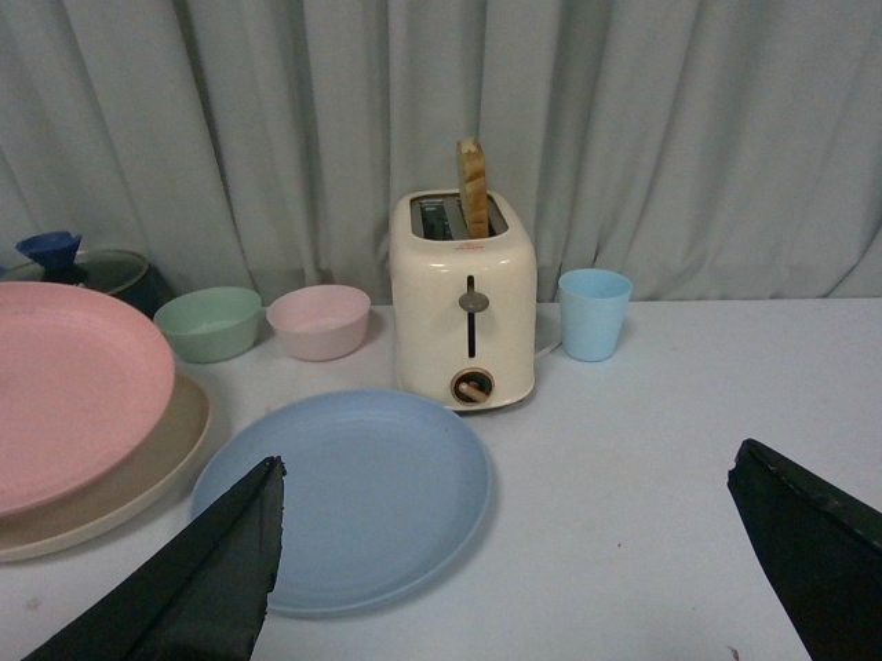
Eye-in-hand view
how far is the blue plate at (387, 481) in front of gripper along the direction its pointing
10.0in
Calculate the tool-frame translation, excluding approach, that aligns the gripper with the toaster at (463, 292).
0.4in to the right / 5.0in down
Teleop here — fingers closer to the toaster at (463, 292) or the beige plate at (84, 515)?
the toaster
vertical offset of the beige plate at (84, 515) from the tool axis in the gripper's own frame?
10.2in down
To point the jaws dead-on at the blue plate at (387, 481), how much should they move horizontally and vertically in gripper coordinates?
2.1in to the left / 10.1in down
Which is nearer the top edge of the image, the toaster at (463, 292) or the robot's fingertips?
the toaster at (463, 292)
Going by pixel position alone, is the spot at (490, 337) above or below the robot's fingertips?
above
